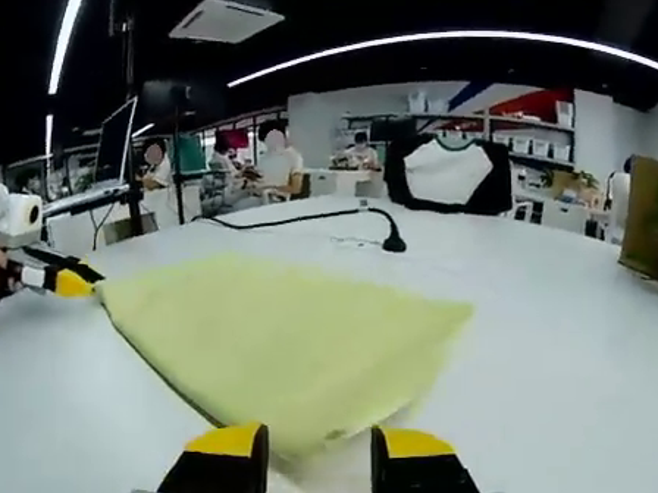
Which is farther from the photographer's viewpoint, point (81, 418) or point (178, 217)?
point (178, 217)

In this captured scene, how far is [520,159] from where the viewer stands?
3904 mm

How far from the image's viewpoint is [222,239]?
55.2 cm

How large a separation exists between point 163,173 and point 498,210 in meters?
2.32

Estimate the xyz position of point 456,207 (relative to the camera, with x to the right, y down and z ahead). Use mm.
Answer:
(390, -128, 898)

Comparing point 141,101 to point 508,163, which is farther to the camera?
point 141,101

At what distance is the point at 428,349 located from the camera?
214 mm

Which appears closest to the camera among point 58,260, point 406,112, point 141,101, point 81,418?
point 81,418

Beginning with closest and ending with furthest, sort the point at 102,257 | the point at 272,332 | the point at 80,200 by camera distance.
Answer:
the point at 272,332 → the point at 102,257 → the point at 80,200

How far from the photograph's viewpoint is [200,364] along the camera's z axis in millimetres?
192

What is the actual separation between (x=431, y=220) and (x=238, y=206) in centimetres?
188.8

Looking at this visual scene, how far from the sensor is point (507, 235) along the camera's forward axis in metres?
0.61

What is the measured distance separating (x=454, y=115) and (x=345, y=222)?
491.4 centimetres

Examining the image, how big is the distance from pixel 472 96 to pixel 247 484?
5664mm

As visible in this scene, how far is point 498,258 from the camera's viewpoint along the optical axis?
1.460ft

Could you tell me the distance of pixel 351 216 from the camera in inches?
30.03

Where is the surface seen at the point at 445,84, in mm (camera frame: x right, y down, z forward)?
(2032, -2909, 4643)

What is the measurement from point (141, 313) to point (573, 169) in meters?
5.02

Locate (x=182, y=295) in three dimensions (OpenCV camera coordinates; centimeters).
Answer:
(-15.5, 4.9, 30.1)

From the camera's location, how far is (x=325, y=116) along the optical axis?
6.03m

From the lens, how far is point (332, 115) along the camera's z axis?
5.95 meters

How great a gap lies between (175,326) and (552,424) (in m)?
0.30

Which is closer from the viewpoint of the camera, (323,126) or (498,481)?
(498,481)
